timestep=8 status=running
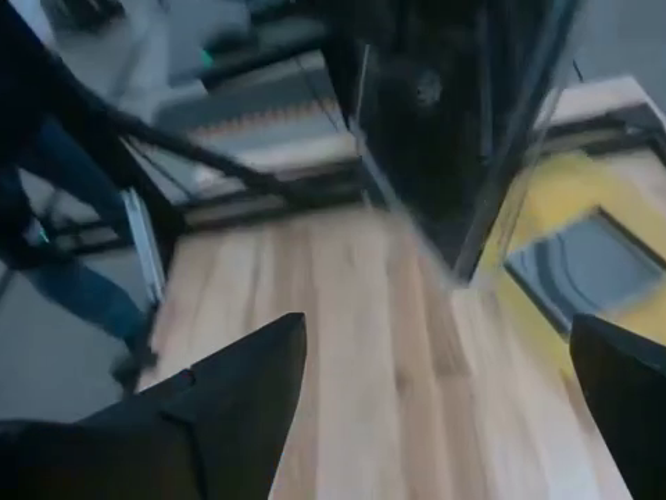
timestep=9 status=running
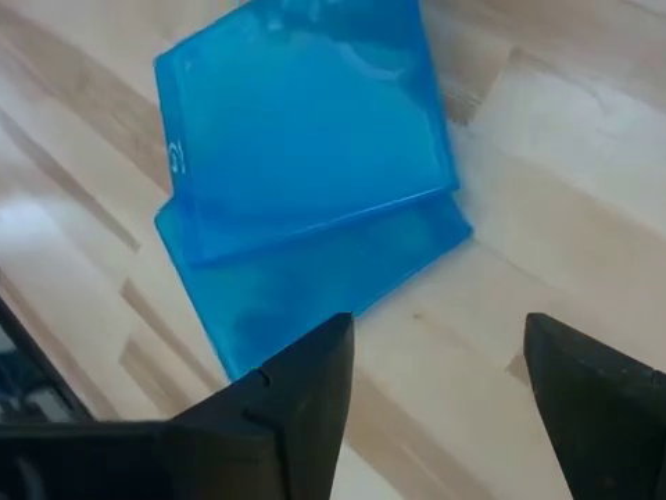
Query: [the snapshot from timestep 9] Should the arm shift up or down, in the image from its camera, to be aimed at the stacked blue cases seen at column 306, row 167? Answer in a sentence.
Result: Move up in the image.
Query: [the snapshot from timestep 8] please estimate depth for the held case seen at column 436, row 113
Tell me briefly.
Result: Approximately 19.9 cm.
